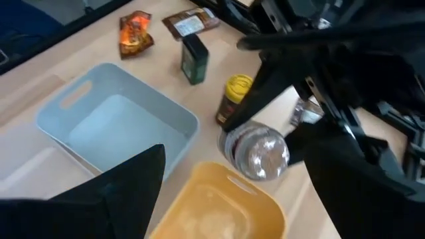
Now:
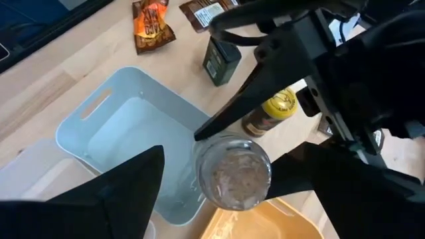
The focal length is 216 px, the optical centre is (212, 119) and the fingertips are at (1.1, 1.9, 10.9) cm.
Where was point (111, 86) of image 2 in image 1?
[91, 80]
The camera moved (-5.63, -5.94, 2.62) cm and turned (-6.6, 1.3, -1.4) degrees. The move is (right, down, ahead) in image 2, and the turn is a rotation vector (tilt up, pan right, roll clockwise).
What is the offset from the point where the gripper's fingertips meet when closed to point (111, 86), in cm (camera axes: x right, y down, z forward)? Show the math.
Same point in image 1: (91, 80)
Lens distortion: small
Corrected for the turn = (91, 80) rotated by (6.6, -1.3, 1.4) degrees = (82, 50)
Parallax in y = 50 − 86 = -36 px
Pixels from centre = 50 − 119 = -69 px
Depth = (focal length × move down − pixels from centre × move ahead) ÷ parallax = (216 × (-5.94) − (-69) × 2.62) ÷ (-36) = (-1283.04 − (-180.78)) ÷ (-36) = -1102.26 ÷ (-36) = 30.6 cm
Right of the camera = (x − centre x) × depth ÷ focal length = (111 − 212) × 30.6 ÷ 216 = -14.3 cm
Down from the camera = (y − centre y) × depth ÷ focal length = (86 − 119) × 30.6 ÷ 216 = -4.7 cm
Offset = (right, down, depth) − fingertips = (-14.3, -4.7, 30.6) − (1.1, 1.9, 10.9) = (-15.4, -6.6, 19.7) cm
Between the fingers? no
